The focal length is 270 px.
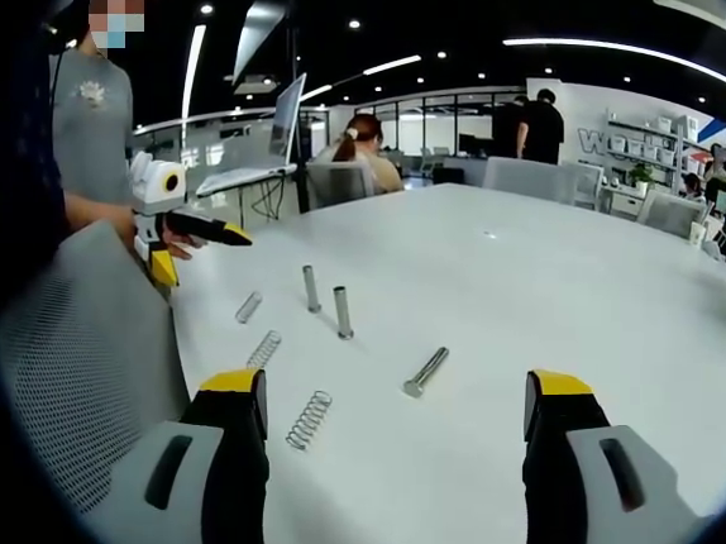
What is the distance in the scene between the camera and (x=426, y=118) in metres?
5.044

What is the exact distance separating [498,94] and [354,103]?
3.227 meters

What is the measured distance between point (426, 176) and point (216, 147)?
14.089ft

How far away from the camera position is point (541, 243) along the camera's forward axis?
0.487 meters

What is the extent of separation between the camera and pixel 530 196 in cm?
98.0

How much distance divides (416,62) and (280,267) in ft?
17.691

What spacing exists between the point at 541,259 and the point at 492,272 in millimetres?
127

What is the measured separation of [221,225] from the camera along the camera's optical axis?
0.340m

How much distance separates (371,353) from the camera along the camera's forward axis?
25.5cm

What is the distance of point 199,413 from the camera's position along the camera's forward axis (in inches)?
2.89

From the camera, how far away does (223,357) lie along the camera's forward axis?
0.253 metres

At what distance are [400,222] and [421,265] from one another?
0.856ft

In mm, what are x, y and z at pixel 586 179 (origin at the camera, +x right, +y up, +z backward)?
(2283, 939, -1916)

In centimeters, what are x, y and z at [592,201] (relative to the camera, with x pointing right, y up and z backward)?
(237.1, 70.5, -194.7)

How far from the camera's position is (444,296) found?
339 mm

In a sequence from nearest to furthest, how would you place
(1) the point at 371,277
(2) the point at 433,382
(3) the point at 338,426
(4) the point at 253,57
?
(3) the point at 338,426 < (2) the point at 433,382 < (1) the point at 371,277 < (4) the point at 253,57

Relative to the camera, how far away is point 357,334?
0.934ft

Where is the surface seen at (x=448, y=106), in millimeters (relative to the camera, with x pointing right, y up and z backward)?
(1765, 3526, -4716)

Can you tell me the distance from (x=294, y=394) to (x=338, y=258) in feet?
0.964

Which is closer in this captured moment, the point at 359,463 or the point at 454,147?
the point at 359,463

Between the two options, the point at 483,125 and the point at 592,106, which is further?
the point at 483,125

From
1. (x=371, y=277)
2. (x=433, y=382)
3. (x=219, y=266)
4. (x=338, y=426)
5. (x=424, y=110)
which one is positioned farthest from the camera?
(x=424, y=110)

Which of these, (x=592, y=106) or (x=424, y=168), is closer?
(x=592, y=106)
